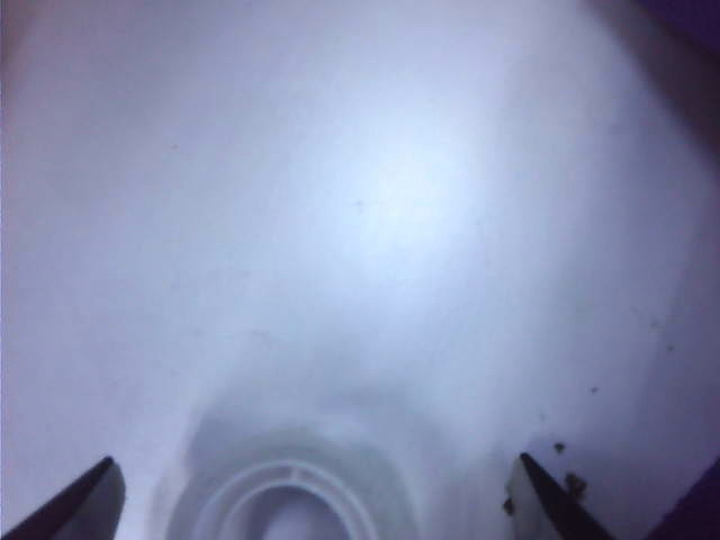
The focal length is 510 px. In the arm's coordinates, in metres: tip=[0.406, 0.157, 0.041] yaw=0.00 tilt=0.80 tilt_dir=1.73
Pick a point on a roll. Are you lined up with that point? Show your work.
Roll: pixel (295, 495)
Going straight down, the gripper lands at: (331, 460)
Error right in the picture ≈ -0.008 m
Error up in the picture ≈ -0.007 m
Picture right, in the arm's axes = (cos(yaw), sin(yaw)) = (cos(0.00), sin(0.00)) = (1.000, 0.000)
Picture up, in the arm's axes = (-sin(yaw), cos(yaw)) = (0.000, 1.000)
Move = error right * picture right + error up * picture up = -0.008 * (1.000, 0.000) + (-0.007) * (0.000, 1.000) = (-0.008, -0.007) m
Goal = tip + move = (0.406, 0.157) + (-0.008, -0.007) = (0.398, 0.150) m
Distance to move = sqrt((-0.008)^2 + (-0.007)^2) = 0.011 m
Lined up (within 0.02 m)? 0.011 < 0.02, so yes
